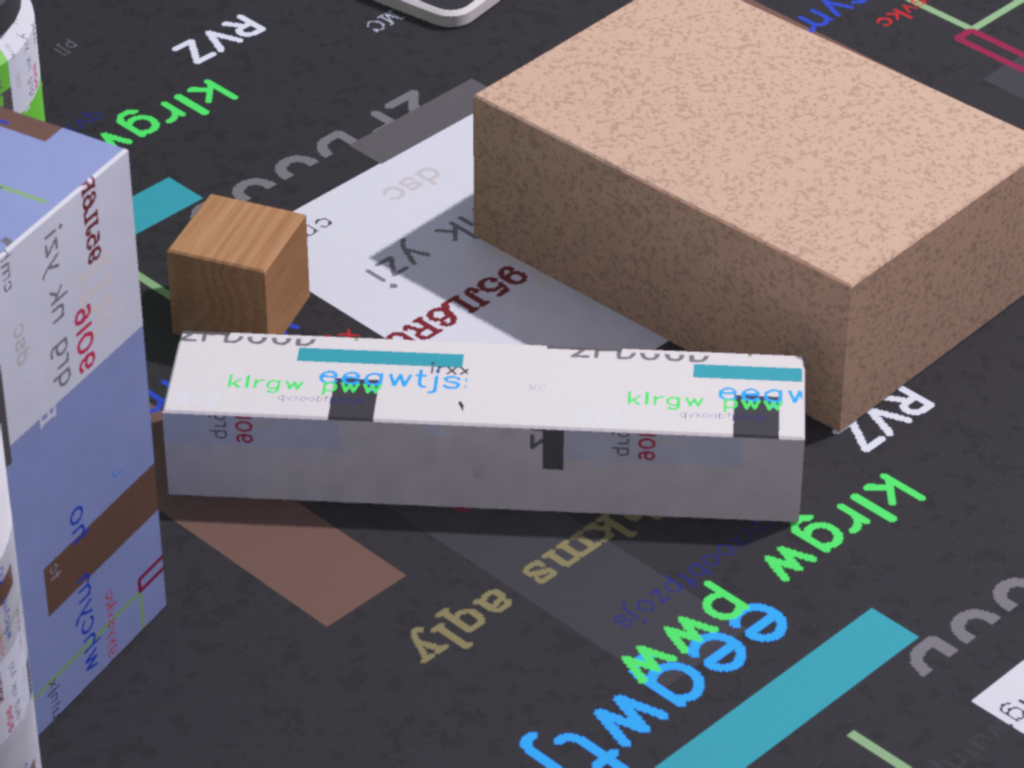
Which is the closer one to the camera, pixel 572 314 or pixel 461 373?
pixel 461 373

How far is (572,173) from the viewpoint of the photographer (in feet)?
3.876

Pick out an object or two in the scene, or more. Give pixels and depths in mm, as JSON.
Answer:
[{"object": "cube", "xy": [238, 269], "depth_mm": 1162}]

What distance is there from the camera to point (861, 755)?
102.5cm

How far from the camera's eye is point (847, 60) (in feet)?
3.993

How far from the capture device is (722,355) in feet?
3.683

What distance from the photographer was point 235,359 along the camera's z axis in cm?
112.1

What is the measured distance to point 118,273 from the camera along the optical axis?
3.236 feet

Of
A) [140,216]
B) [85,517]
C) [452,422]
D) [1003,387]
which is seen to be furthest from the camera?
[140,216]

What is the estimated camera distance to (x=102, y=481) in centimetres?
101.6

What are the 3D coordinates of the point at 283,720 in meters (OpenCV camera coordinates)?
(-0.070, 0.103, 1.037)

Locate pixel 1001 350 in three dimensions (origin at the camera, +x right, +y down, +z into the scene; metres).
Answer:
(0.172, -0.012, 1.184)

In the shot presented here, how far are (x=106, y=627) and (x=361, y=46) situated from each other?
0.367m

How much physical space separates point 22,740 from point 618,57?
1.359 ft

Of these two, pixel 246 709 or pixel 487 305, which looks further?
pixel 487 305

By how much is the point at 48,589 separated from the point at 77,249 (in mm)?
111

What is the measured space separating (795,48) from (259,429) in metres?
0.261

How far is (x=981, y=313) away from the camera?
119.0cm
